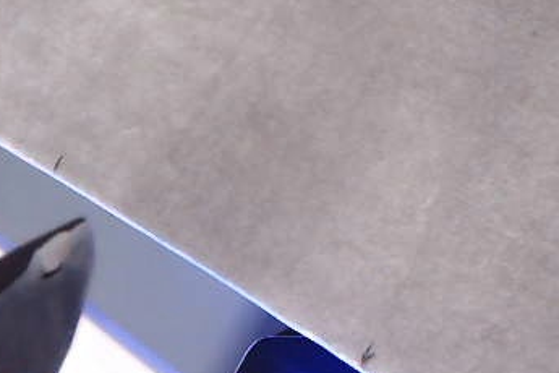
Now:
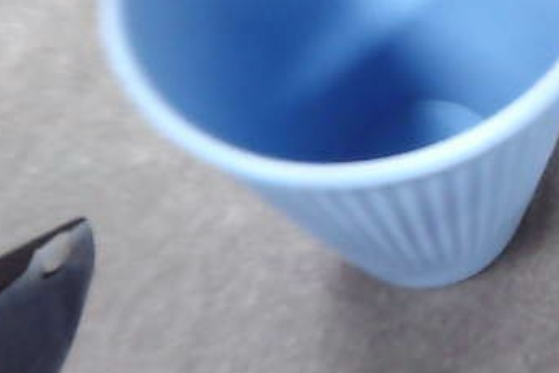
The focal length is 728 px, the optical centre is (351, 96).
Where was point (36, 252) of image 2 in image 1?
on the gripper
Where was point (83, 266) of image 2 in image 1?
on the gripper
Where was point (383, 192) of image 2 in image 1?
out of view
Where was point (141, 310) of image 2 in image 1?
out of view
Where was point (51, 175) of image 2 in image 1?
out of view
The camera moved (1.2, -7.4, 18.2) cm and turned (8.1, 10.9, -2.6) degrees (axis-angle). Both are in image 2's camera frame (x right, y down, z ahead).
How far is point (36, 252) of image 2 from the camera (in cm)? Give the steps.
In image 1: it moves with the camera, so can't triangulate
Depth ≈ 11.1 cm
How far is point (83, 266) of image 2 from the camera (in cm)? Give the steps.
In image 1: it moves with the camera, so can't triangulate
Depth ≈ 12.2 cm
